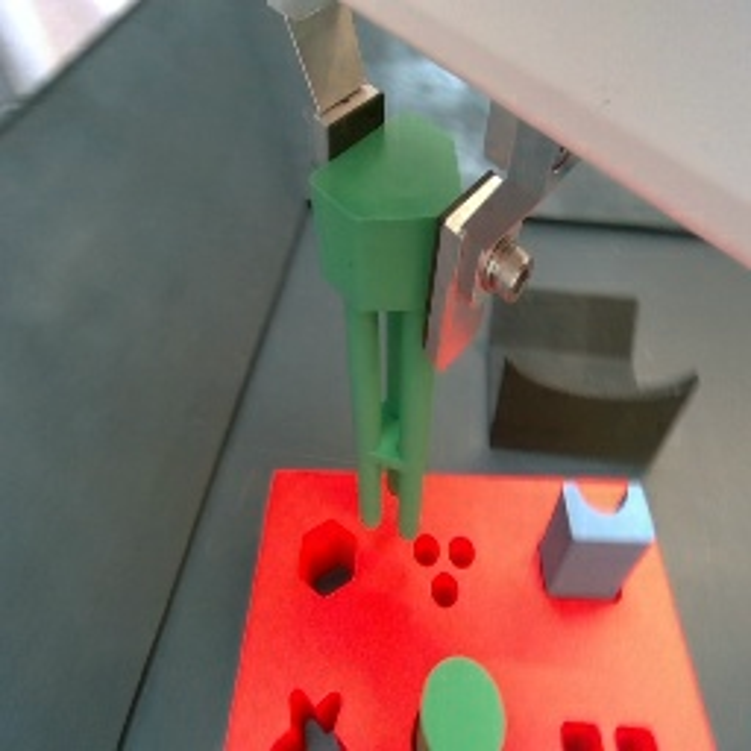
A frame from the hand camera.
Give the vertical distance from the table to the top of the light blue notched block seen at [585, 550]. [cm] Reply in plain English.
Its top is 10.0 centimetres up.

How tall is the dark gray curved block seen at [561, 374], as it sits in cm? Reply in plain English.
It stands 6.8 centimetres high.

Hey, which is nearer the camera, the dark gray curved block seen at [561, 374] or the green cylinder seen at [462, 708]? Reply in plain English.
The green cylinder is closer.

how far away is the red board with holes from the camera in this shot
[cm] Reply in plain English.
I'd estimate 24.8 centimetres.

